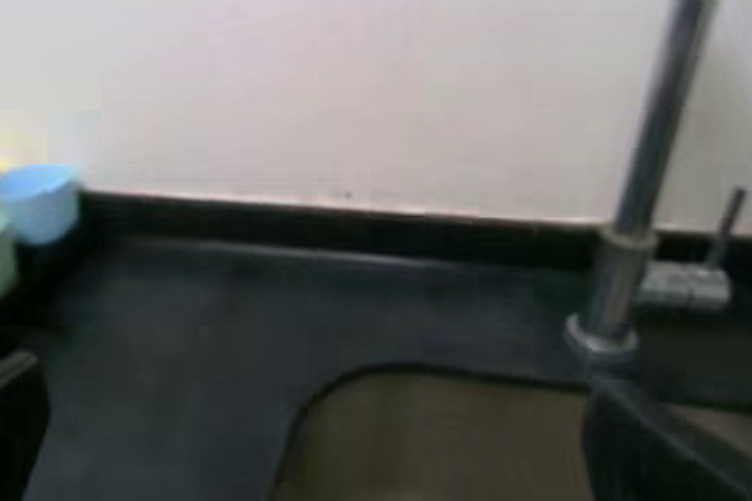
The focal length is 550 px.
What's the depth of the faucet at [655, 147] in this frame? Round it.
I'd say 36 centimeters.
Tell me if the faucet at [655, 147] is further right than the fingers. (Y/N)
Y
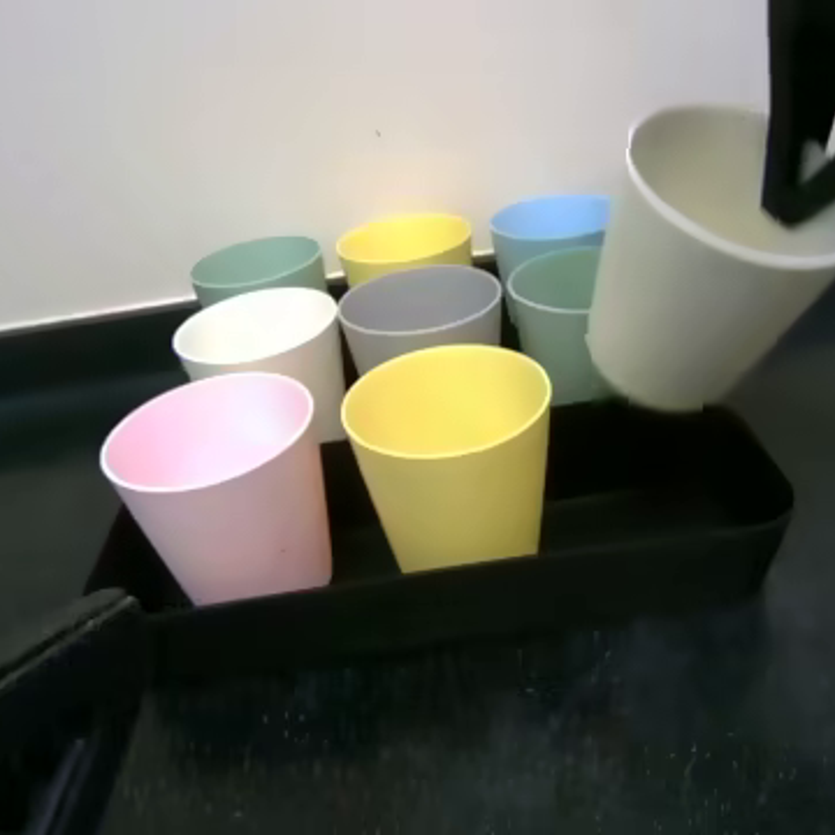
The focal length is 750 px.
What's the depth of the pink cup at [212, 485] in this frame? Round it.
I'd say 24 centimeters.
Tell me if the white cup at [713, 265] is further right than the fingers. (Y/N)
Y
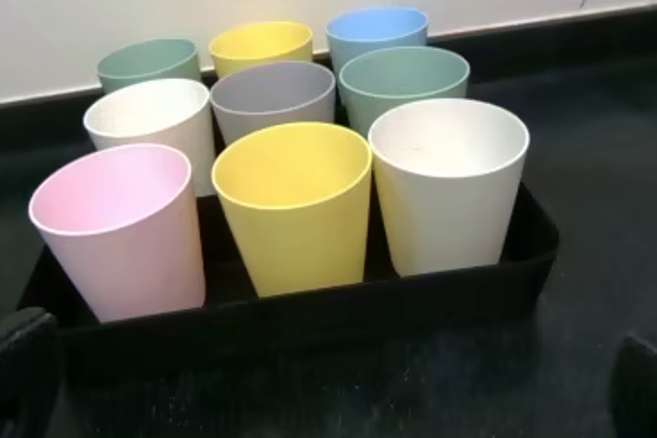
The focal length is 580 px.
What's the depth of the white cup at [449, 185] in this frame? Round it.
I'd say 24 centimeters.
Tell me if the pale pink cup at [118, 227] is further right than the fingers. (Y/N)
N
